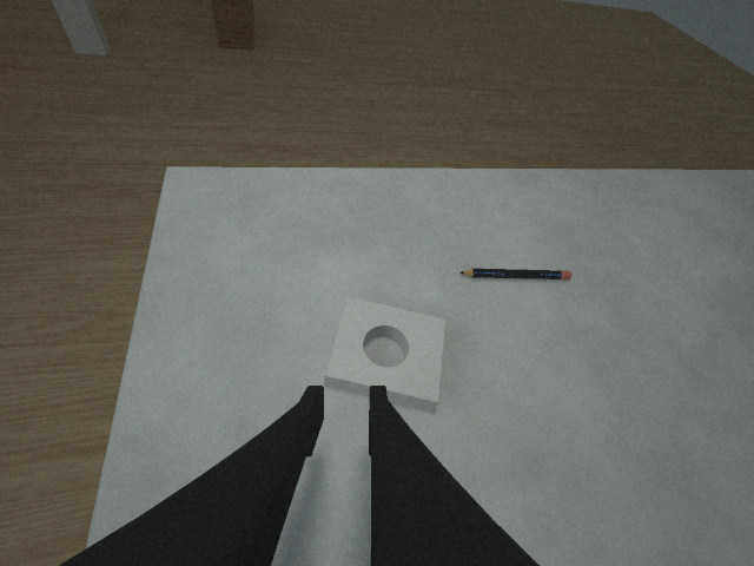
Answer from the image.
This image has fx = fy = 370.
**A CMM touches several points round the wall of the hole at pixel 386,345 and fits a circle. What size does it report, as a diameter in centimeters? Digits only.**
2.9

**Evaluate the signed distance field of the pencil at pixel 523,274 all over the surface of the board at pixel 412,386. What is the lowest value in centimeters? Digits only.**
5.5

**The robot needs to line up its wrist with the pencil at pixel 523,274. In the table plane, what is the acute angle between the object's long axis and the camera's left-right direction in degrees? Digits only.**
5

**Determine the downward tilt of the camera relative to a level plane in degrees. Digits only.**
52

